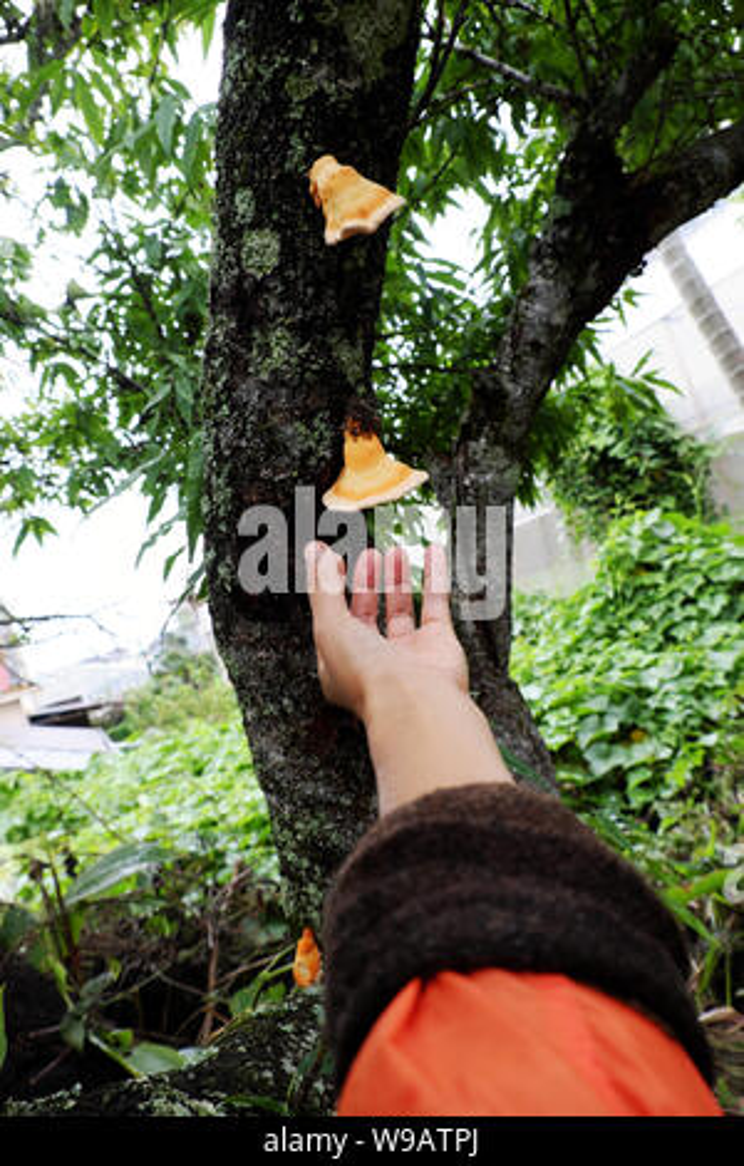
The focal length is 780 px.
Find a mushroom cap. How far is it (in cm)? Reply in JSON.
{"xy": [370, 475], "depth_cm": 53.8}
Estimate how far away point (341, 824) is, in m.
0.577
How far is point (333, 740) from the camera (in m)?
0.570
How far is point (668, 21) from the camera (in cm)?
71.5
